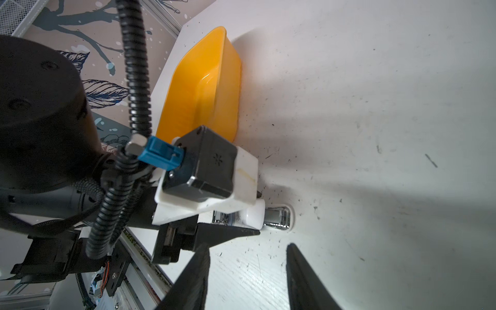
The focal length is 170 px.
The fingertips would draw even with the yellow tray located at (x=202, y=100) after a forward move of 0.350m.
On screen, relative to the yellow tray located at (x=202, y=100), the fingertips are lower.
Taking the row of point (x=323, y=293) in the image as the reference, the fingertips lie above it.
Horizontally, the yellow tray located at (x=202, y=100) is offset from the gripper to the left.
